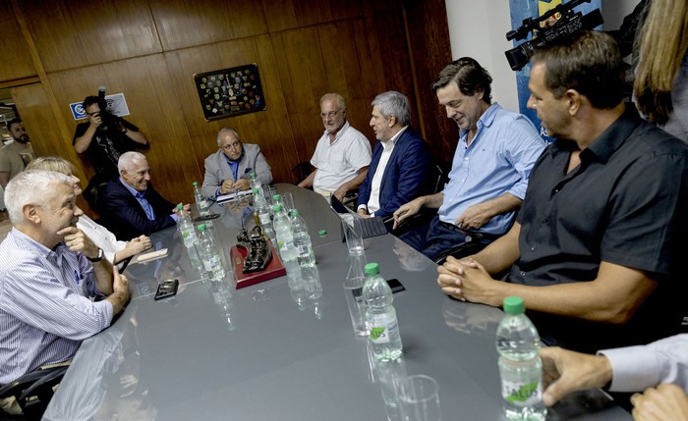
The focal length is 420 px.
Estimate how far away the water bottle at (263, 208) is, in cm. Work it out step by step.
Edge pixels: (254, 189), (271, 236)
True size ≈ 31.0 cm
Apparent size = sqrt((271 - 254)^2 + (236 - 189)^2) = 50 px
Depth = focal length * true size / apparent size = 420 * 31.0 / 50 = 260.4 cm
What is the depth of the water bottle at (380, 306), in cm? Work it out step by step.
Edge pixels: (371, 262), (389, 361)
True size ≈ 25.2 cm
Apparent size = sqrt((389 - 371)^2 + (361 - 262)^2) = 101 px
Depth = focal length * true size / apparent size = 420 * 25.2 / 101 = 104.8 cm
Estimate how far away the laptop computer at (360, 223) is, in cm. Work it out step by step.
Edge pixels: (330, 205), (388, 232)
True size ≈ 30.4 cm
Apparent size = sqrt((388 - 330)^2 + (232 - 205)^2) = 64 px
Depth = focal length * true size / apparent size = 420 * 30.4 / 64 = 199.5 cm
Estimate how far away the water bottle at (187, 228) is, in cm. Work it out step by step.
Edge pixels: (179, 204), (191, 247)
True size ≈ 26.7 cm
Apparent size = sqrt((191 - 179)^2 + (247 - 204)^2) = 45 px
Depth = focal length * true size / apparent size = 420 * 26.7 / 45 = 249.2 cm
